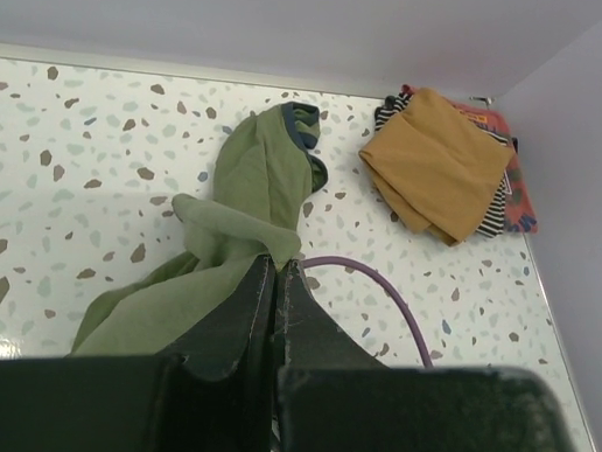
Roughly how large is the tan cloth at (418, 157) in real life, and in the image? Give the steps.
True span ≈ 19.3 cm
Edges: (381, 128), (485, 209)
Apparent span = √((485 − 381)² + (209 − 128)²) = 132 px
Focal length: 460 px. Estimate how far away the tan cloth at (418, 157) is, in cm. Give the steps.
Distance = focal length × true span / apparent span = 460 × 19.3 / 132 = 67.3 cm
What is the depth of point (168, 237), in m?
0.544
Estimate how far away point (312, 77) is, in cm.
72.6
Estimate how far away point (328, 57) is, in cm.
69.8
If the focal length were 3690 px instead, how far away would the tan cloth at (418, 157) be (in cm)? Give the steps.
Distance = focal length × true span / apparent span = 3690 × 19.3 / 132 = 539.5 cm
